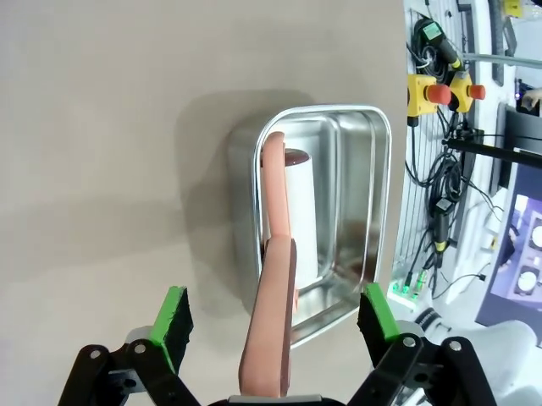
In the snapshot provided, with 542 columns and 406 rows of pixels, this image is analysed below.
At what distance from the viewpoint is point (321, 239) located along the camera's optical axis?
295 millimetres

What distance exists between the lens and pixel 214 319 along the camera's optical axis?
0.830 feet

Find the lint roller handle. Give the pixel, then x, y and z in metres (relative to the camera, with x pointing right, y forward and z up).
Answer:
(273, 280), at (0.002, 0.150, -0.036)

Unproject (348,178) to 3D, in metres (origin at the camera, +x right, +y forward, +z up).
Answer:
(0.070, 0.269, 0.027)

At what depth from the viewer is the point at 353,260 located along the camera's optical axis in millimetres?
288

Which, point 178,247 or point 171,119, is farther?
point 178,247

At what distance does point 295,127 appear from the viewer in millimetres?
241

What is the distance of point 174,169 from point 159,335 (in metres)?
0.125

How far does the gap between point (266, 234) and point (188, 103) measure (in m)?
0.100

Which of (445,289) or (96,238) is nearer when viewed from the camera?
(96,238)

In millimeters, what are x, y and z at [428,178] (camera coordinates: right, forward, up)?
(379, 669, 72)

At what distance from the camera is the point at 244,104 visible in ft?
0.703

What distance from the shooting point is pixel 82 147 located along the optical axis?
0.161 meters

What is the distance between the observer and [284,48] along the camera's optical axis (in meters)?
0.219

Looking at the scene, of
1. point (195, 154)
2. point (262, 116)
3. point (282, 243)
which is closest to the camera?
point (282, 243)

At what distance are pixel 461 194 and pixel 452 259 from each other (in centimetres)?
22.8

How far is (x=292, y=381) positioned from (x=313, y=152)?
0.283m

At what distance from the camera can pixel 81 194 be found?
0.168 meters

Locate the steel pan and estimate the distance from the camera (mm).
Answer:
(373, 169), 246 mm
